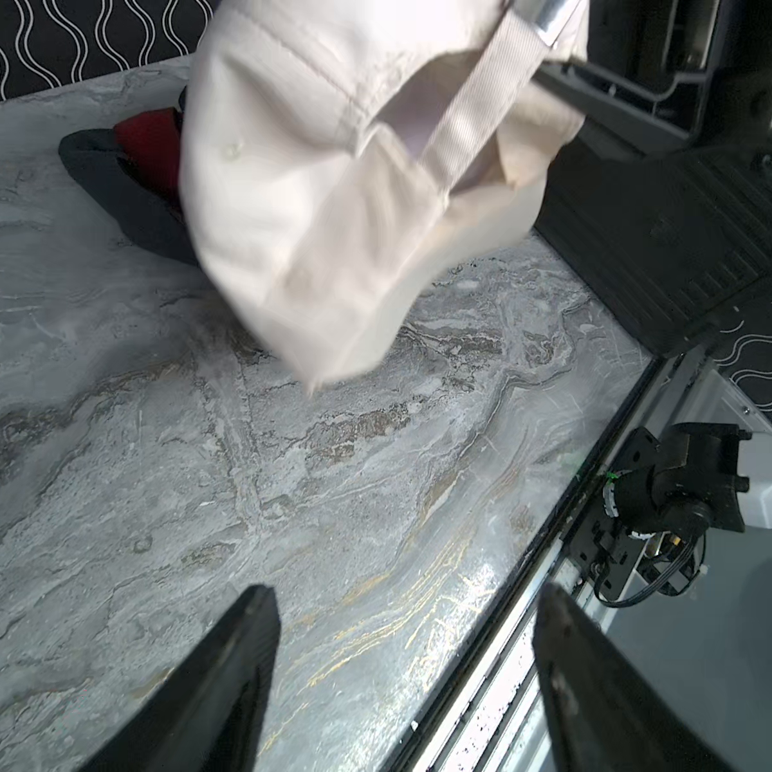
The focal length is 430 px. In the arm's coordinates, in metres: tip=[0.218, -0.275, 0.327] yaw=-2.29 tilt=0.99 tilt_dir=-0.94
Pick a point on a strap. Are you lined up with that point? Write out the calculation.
Strap: pixel (448, 154)
Where the gripper would land if it went straight down: (289, 607)
Gap right in the image ≈ 0.012 m
Gap up in the image ≈ 0.132 m
Image right, in the arm's axes = (cos(yaw), sin(yaw)) = (cos(-2.29), sin(-2.29)) = (-0.659, -0.752)
Image up, in the arm's axes = (-sin(yaw), cos(yaw)) = (0.752, -0.659)
Move = gap right * image right + gap up * image up = 0.012 * (-0.659, -0.752) + 0.132 * (0.752, -0.659) = (0.091, -0.096) m
Target = tip + move = (0.218, -0.275) + (0.091, -0.096) = (0.309, -0.371) m
Length of the move = sqrt(0.091^2 + (-0.096)^2) = 0.132 m
Lined up (within 0.02 m)? 0.132 >= 0.02, so no
